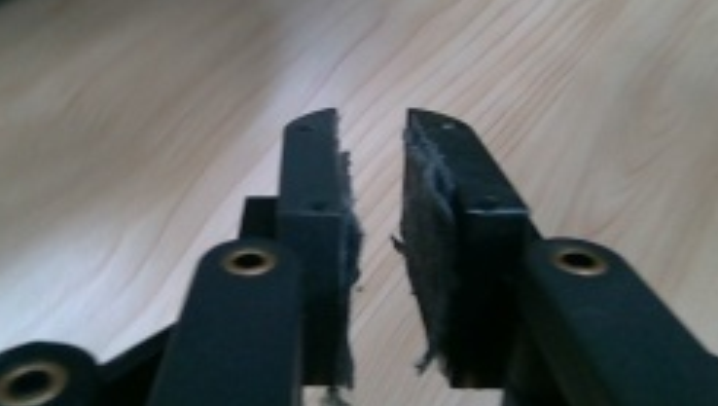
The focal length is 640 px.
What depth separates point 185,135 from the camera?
225 mm

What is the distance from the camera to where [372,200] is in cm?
24.4

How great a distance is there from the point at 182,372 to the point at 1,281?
6.13 inches

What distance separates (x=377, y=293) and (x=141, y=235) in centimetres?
8.4

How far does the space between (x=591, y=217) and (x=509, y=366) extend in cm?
21.2

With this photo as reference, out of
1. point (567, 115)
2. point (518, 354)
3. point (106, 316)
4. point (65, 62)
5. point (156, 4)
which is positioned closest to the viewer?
point (518, 354)

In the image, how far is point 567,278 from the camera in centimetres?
7.3

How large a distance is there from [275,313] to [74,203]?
0.524ft

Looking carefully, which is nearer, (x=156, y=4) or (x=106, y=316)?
(x=106, y=316)

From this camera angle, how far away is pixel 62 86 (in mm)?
215

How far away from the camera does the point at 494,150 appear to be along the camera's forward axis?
0.912 ft

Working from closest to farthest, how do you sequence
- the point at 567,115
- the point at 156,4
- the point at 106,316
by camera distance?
the point at 106,316 → the point at 156,4 → the point at 567,115

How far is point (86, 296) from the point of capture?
19.1 centimetres

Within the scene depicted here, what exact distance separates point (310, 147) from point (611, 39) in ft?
0.957

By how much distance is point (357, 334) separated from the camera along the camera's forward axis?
0.723 ft

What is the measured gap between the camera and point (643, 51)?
34.7 centimetres

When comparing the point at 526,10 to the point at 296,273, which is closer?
the point at 296,273

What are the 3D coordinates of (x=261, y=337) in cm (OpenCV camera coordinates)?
(-1.0, 1.3, 6.2)

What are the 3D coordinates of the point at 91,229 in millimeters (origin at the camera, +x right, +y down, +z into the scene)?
(-86, 9, 200)

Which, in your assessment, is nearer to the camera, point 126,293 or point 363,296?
point 126,293

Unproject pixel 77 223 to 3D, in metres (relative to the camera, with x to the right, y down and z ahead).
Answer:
(-0.091, 0.007, 0.199)

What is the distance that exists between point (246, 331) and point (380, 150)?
0.645ft

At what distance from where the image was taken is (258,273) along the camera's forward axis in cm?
7.2
